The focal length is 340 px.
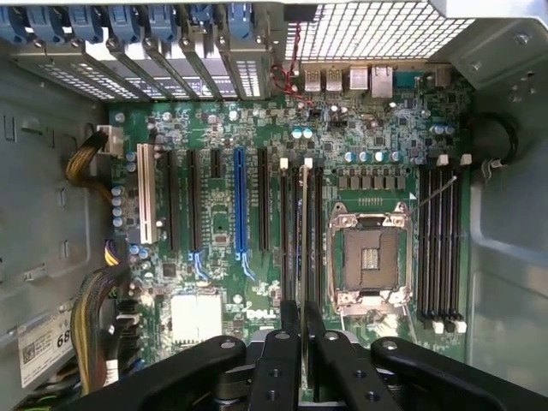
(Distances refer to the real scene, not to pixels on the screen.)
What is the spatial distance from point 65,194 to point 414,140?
288 millimetres

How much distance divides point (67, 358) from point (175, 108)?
21.7cm

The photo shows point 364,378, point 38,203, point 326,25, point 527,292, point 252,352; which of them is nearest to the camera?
point 364,378

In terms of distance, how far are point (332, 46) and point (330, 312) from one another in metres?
0.220

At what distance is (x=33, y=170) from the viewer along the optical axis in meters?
0.214

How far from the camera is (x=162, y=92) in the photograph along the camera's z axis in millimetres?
271

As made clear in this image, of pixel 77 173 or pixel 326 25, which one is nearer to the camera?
pixel 326 25

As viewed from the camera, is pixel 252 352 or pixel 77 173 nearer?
pixel 252 352

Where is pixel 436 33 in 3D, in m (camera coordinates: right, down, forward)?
(0.103, -0.111, 0.210)

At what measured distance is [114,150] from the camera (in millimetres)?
280

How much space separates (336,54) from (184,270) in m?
0.219

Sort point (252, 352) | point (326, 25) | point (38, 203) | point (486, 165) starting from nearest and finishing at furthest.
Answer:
point (252, 352), point (326, 25), point (38, 203), point (486, 165)

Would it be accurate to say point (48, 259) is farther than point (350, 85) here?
No

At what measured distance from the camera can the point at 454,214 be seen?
0.299 metres

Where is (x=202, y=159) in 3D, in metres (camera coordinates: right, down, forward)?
(-0.063, -0.044, 0.299)

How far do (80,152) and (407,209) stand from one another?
265 millimetres

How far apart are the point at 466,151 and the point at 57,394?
0.388m

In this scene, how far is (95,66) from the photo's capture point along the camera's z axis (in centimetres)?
20.6

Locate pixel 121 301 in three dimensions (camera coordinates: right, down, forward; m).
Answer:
(-0.138, 0.084, 0.305)

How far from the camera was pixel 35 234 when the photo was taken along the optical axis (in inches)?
8.47

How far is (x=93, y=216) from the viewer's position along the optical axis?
28.1cm

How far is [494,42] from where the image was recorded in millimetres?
199

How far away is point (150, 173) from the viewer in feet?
0.947
